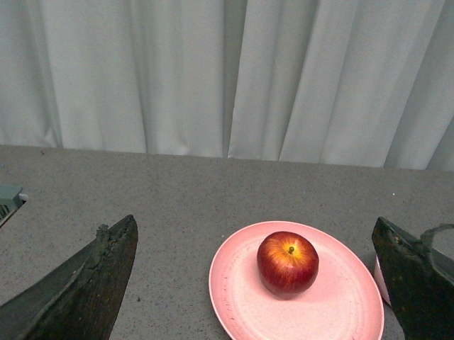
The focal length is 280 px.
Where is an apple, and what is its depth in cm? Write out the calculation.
Position in the image: (287, 258)
Endpoints: (272, 234), (301, 292)
Size in pixels = sqrt((301 - 272)^2 + (292 - 234)^2) = 65 px
True size: about 8.0 cm
Distance from the camera = focal length * true size / size in pixels = 280 * 8.0 / 65 = 34.5 cm
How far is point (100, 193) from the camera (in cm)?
55.9
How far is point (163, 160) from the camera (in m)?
0.68
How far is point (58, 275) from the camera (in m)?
0.07
